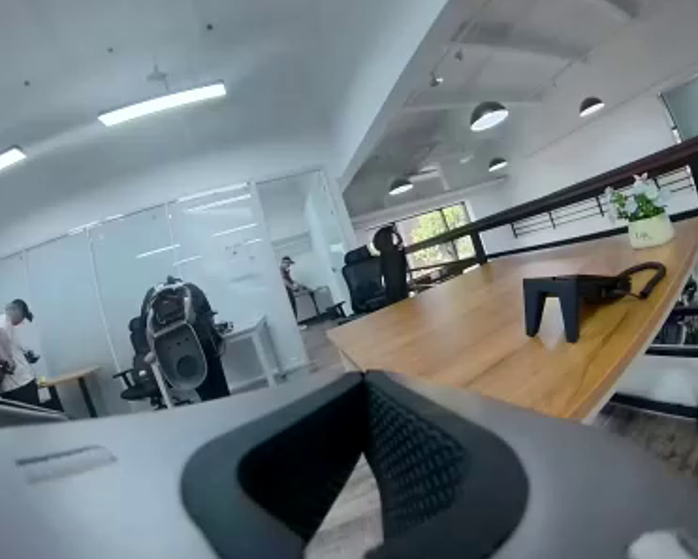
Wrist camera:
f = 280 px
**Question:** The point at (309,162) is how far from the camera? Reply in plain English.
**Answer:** The distance from the camera to the point at (309,162) comes out to 3.55 m.

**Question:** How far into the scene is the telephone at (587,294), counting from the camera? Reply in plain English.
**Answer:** The camera sees the telephone at (587,294) at a depth of 0.40 m.

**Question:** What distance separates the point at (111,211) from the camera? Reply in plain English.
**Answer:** From the lens, the point at (111,211) is about 3.01 m away.

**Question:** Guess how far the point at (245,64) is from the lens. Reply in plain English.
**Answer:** The estimated depth of the point at (245,64) from the camera is 2.70 m.

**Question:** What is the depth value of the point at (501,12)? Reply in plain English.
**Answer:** The camera is separated from the point at (501,12) by 2.30 m.

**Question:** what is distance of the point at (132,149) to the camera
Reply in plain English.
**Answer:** The range from the camera to the point at (132,149) is 3.03 m.

